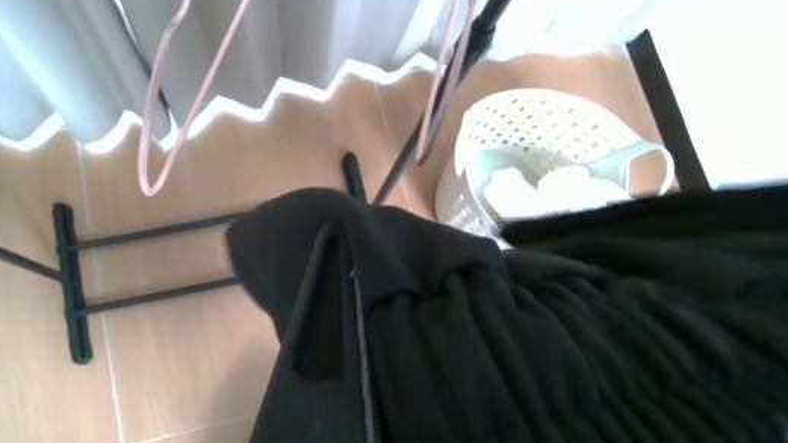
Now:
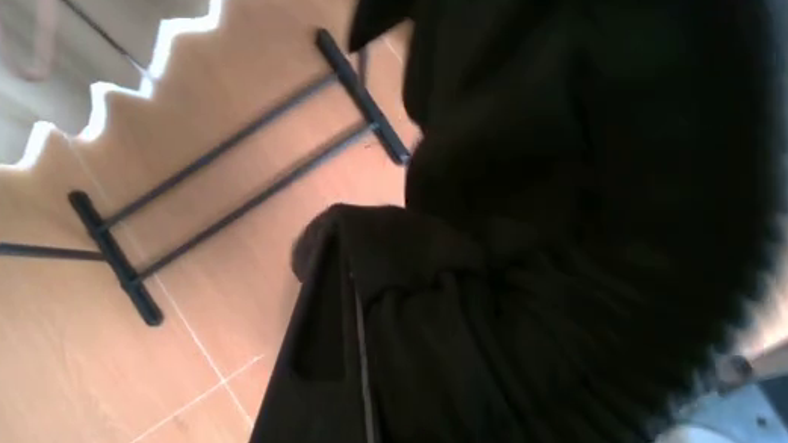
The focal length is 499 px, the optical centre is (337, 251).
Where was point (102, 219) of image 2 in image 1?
[75, 240]
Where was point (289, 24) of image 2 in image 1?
[326, 139]
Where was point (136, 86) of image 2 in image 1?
[161, 136]
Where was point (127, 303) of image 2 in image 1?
[62, 331]
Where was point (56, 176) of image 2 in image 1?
[51, 177]
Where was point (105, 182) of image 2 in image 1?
[96, 205]
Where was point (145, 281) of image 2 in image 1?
[90, 316]
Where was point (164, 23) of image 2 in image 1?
[217, 99]
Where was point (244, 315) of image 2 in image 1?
[173, 387]
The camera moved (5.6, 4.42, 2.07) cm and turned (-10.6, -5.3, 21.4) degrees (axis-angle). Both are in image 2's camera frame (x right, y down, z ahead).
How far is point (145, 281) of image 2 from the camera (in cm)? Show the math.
Same point in image 1: (90, 316)
Lens distortion: small
Corrected for the turn = (90, 316) rotated by (10.6, 5.3, -21.4) degrees = (170, 297)
Shift in x = 170 - 145 = 25 px
Pixels from centre = 170 - 337 = -167 px
Depth = (focal length · move right - pixels from centre · move ahead) / shift = (499 · 5.6 - (-167) · 2.07) / 25 = (2794.4 - (-345.69)) / 25 = 3140.09 / 25 = 125.6 cm
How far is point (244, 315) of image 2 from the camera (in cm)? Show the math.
Same point in image 1: (173, 387)
Lens distortion: small
Corrected for the turn = (173, 387) rotated by (10.6, 5.3, -21.4) degrees = (268, 330)
Shift in x = 268 - 244 = 24 px
Pixels from centre = 268 - 337 = -69 px
Depth = (focal length · move right - pixels from centre · move ahead) / shift = (499 · 5.6 - (-69) · 2.07) / 24 = (2794.4 - (-142.83)) / 24 = 2937.23 / 24 = 122.4 cm
